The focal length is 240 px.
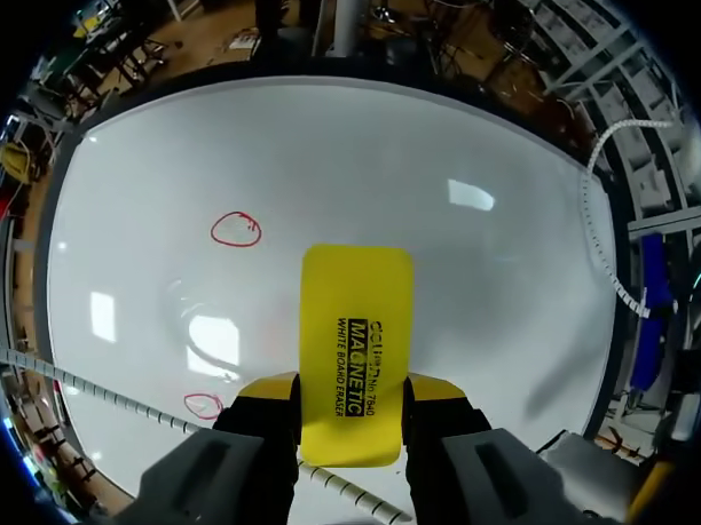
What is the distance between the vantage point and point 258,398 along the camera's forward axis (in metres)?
0.07

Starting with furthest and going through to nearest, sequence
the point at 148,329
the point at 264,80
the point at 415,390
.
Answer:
the point at 264,80
the point at 148,329
the point at 415,390

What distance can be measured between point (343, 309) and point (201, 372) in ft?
0.49

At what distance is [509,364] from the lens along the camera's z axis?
6.81 inches

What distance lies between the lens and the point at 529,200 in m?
0.19

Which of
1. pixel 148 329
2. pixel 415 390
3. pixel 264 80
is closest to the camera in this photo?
pixel 415 390

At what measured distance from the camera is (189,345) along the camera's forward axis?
15.4cm

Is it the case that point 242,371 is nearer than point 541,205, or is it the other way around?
point 242,371

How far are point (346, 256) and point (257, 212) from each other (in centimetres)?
10.6

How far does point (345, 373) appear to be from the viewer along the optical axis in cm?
8.7

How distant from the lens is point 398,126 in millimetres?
186

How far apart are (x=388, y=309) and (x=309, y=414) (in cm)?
5.5

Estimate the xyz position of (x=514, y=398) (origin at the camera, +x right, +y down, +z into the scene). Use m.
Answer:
(0.164, 0.134, 0.170)

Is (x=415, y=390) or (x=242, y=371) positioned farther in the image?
(x=242, y=371)

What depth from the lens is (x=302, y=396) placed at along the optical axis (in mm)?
85

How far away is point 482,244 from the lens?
18.1cm

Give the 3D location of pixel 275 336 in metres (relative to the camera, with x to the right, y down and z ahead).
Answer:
(-0.054, 0.053, 0.161)

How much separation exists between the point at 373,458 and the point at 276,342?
106mm

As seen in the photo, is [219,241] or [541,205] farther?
[541,205]

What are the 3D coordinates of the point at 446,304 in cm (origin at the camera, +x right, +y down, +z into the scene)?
(7.3, 3.2, 17.3)

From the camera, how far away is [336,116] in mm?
183

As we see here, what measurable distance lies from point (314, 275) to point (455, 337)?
0.444ft

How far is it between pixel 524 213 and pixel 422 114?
137mm
